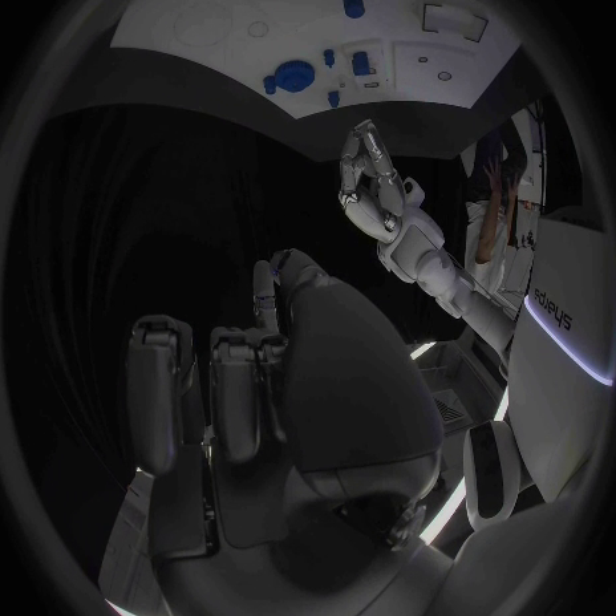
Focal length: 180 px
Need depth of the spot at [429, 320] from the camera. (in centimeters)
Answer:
130.9cm
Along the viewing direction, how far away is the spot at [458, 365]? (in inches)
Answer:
95.4in
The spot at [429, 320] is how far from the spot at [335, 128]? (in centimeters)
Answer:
139.3cm
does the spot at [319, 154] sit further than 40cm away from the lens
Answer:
Yep
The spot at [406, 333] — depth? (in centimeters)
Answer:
135.5cm
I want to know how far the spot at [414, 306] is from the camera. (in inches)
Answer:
49.5in
